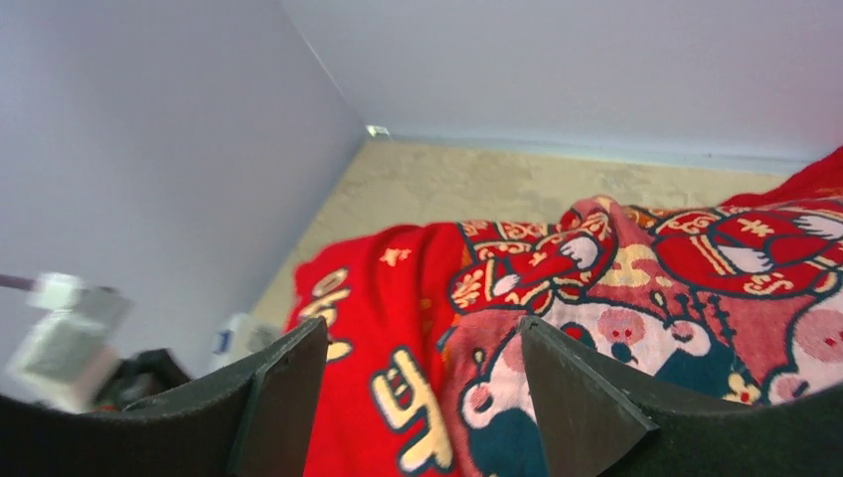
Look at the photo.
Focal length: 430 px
| the pillowcase at x=597, y=288 horizontal offset from tool tip | 0.11 metres right |
| the pillowcase at x=597, y=288 along-axis offset from the jaw tips | 0.09 metres |
